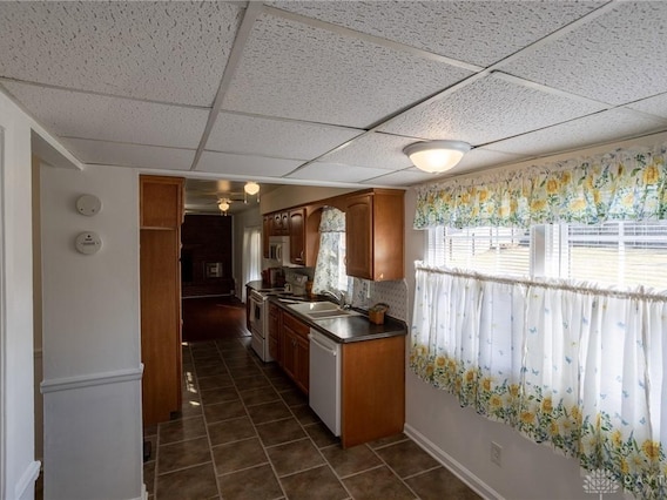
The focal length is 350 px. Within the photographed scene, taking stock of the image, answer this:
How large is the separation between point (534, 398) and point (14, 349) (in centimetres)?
234

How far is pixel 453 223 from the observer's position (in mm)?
2435

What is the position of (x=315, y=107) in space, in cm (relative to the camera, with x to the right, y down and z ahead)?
(-6, -48, 118)

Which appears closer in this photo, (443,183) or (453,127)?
(453,127)

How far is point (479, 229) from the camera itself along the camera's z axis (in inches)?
94.8

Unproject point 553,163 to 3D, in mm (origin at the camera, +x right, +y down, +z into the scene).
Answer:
(1175, -460, 1830)

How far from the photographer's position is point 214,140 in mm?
1586

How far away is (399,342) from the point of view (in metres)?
3.08

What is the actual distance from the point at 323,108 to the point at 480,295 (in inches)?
66.2

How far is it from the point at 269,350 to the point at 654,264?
13.7ft

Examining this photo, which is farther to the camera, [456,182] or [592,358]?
[456,182]

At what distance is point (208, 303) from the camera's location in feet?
29.7

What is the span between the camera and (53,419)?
2.03m

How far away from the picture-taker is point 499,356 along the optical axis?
2159mm

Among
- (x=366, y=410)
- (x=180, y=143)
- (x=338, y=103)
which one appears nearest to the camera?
(x=338, y=103)

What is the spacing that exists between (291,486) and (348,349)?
1.03 m

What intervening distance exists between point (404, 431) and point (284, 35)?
324cm

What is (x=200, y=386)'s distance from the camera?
410 cm

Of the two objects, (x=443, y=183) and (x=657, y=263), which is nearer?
(x=657, y=263)

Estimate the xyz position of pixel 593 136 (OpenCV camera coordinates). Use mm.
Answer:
(1161, -505, 1529)

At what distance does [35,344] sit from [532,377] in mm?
3224

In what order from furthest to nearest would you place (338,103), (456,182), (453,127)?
(456,182) > (453,127) > (338,103)

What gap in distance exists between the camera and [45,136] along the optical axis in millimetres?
1412
